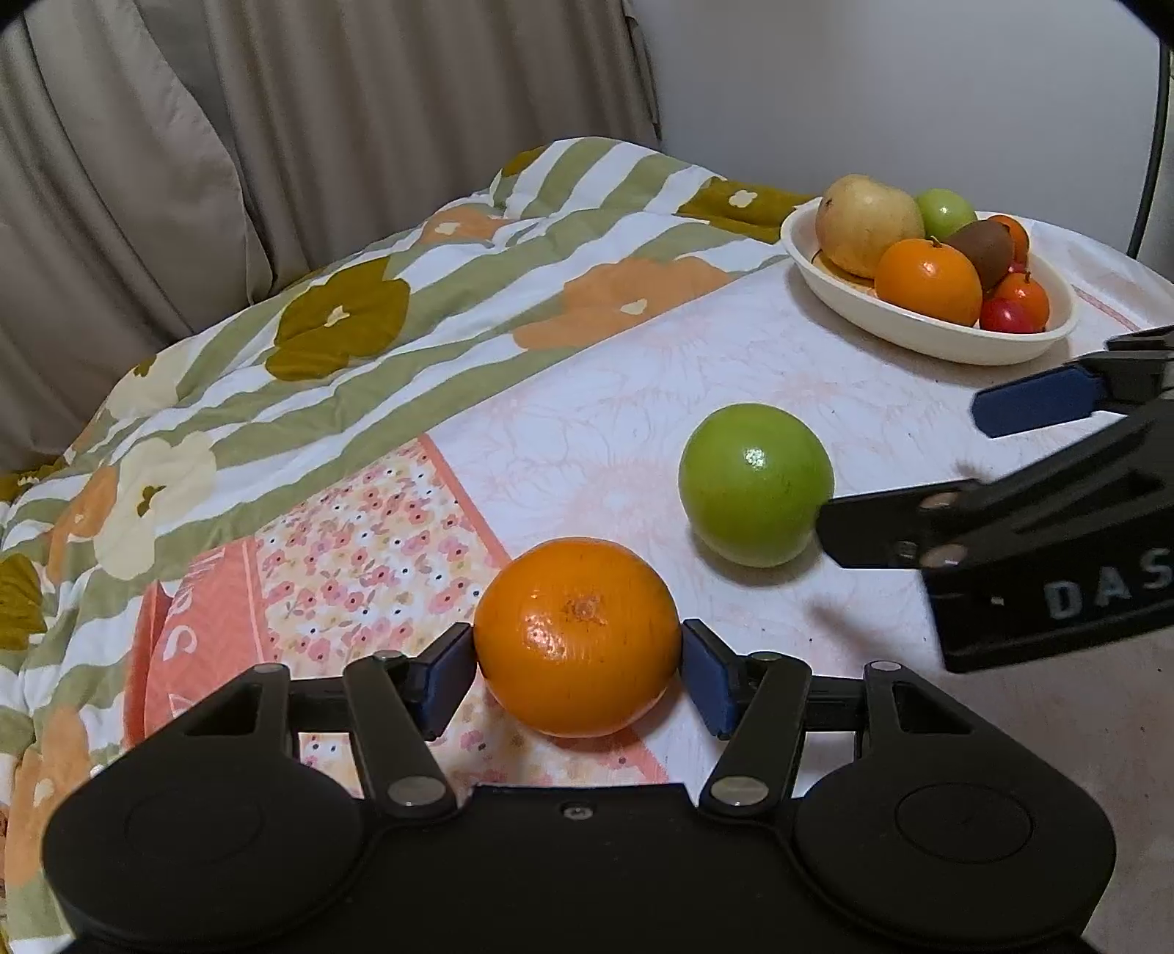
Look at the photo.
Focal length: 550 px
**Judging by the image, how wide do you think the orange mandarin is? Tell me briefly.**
Approximately 5.4 cm.

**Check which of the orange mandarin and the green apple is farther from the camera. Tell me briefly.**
The green apple, I'd say.

